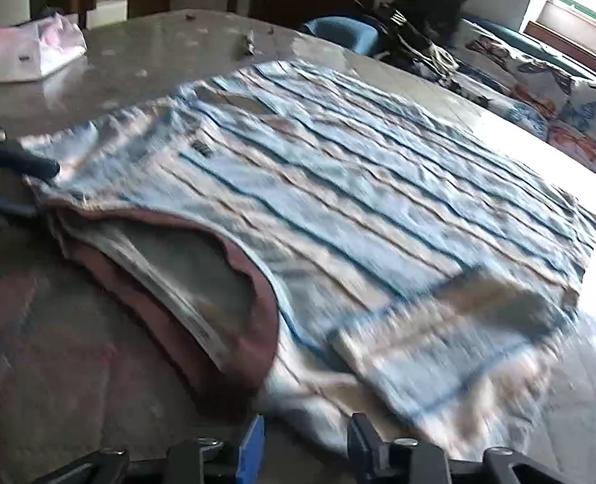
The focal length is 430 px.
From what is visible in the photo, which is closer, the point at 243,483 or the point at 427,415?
the point at 243,483

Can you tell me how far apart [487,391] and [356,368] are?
7.0cm

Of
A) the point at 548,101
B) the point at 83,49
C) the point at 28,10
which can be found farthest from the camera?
the point at 28,10

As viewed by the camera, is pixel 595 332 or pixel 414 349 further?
pixel 595 332

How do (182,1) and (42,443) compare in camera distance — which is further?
(182,1)

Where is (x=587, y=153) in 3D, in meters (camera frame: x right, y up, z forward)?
(1.199, 0.428, 1.487)

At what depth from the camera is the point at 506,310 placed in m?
0.24

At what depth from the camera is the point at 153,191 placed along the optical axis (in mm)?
279

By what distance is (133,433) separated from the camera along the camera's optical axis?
161 millimetres

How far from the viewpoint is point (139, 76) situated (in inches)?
18.27

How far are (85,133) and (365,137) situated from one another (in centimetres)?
25.9

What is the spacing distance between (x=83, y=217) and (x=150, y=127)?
0.399ft

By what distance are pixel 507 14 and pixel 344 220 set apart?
208.8 cm

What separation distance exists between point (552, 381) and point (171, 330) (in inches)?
8.74

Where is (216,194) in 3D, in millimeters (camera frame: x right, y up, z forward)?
(-55, 33, 290)

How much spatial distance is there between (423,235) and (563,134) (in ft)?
5.52

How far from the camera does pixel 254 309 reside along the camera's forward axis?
208 mm

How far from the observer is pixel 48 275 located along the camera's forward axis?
0.22m

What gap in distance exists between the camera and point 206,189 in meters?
0.29

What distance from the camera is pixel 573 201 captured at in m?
0.41

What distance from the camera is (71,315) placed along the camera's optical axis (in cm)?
20.1

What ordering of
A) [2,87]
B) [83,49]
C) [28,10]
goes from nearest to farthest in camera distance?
[2,87], [83,49], [28,10]

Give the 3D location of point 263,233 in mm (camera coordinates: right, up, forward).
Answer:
(-21, 5, 266)
